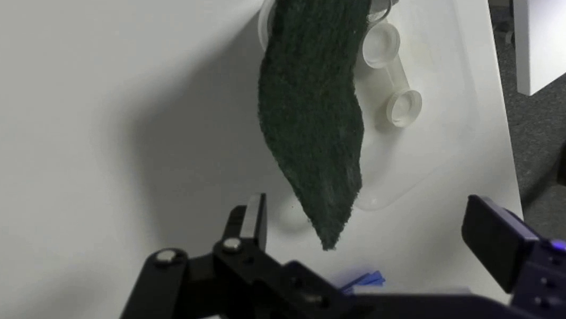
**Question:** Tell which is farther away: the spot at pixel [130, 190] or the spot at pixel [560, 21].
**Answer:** That's the spot at pixel [560, 21].

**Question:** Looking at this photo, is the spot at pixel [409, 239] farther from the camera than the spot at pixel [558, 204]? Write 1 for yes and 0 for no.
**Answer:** 0

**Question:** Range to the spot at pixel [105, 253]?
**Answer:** Estimated at 10.9 in.

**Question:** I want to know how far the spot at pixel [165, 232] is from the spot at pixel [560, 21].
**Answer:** That's roughly 23.2 in.

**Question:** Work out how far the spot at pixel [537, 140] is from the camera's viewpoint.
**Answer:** About 69.0 in from the camera.

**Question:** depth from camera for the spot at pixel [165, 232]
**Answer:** The depth is 11.3 in.

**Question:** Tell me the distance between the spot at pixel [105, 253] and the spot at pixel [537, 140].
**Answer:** They're about 77.7 in apart.

